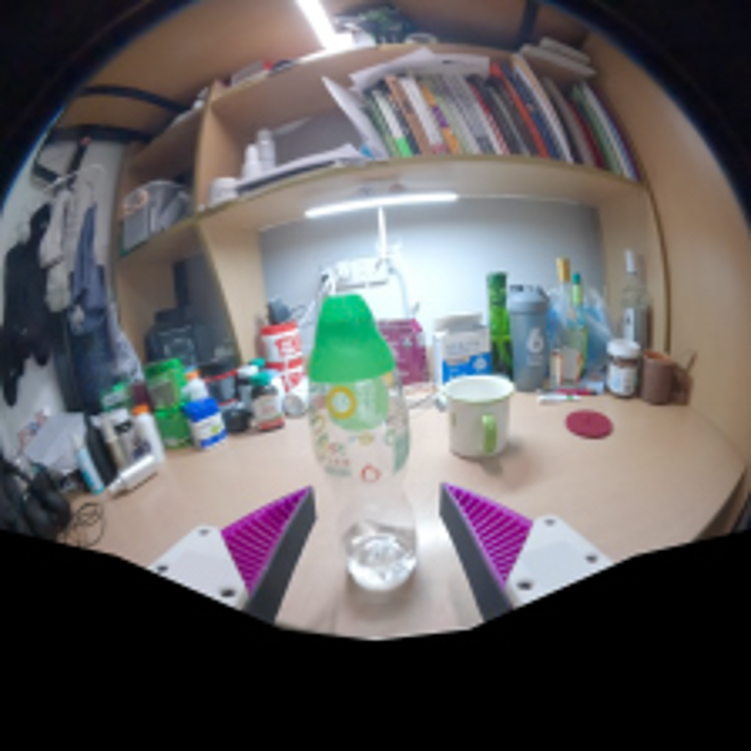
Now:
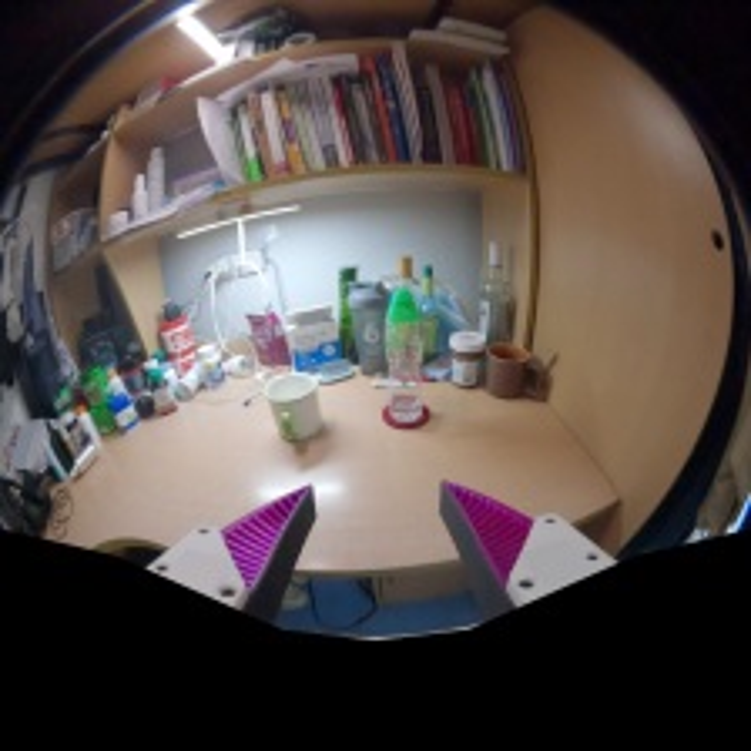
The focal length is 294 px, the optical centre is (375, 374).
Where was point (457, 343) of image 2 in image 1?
[617, 349]
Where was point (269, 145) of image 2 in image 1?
[422, 126]
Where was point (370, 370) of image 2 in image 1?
[529, 385]
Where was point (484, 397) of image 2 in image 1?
[640, 405]
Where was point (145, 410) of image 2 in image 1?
[236, 425]
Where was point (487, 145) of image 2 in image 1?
[610, 156]
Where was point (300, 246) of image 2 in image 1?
[427, 256]
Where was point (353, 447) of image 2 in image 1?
[556, 460]
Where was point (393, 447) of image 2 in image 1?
[597, 456]
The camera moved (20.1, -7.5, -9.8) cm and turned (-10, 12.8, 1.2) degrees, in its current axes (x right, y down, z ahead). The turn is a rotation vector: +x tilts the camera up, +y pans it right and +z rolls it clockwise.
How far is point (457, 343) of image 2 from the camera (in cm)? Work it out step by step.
Same point in image 1: (617, 349)
Lens distortion: too large to triangulate
Estimated depth ≈ 60.2 cm
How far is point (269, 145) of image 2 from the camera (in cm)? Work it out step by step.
Same point in image 1: (422, 126)
Lens distortion: too large to triangulate
Estimated depth ≈ 40.3 cm
